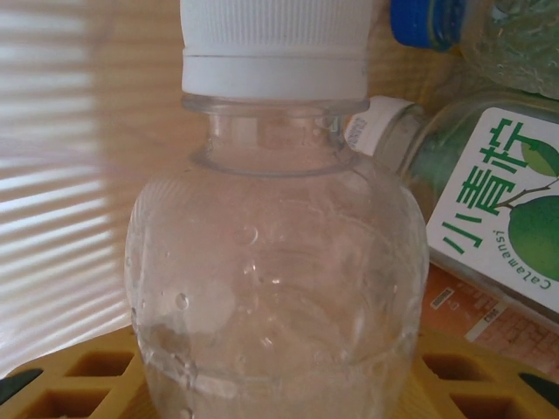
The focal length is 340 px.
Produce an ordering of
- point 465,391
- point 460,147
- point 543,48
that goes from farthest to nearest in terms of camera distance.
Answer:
point 460,147
point 543,48
point 465,391

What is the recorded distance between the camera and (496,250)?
0.114 m

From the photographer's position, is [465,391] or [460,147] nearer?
[465,391]

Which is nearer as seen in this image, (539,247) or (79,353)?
(79,353)

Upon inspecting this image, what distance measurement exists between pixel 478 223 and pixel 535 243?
0.017 meters

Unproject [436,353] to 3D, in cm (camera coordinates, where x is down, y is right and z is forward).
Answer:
(2.9, 3.2, 6.9)

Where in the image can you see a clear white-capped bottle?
[274,263]

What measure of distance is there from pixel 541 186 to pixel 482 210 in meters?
0.018

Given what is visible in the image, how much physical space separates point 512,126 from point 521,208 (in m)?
0.026

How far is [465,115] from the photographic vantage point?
0.382 ft

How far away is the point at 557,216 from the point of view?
10.2cm

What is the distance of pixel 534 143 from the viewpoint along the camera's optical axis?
4.04 inches

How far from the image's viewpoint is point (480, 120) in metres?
0.111

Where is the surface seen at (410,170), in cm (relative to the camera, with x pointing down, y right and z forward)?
(-1.4, 5.2, 13.3)

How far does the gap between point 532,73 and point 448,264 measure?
67mm

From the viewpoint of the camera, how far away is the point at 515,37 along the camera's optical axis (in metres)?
0.102

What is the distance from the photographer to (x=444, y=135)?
12.2cm

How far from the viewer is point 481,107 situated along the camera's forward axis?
11.2cm
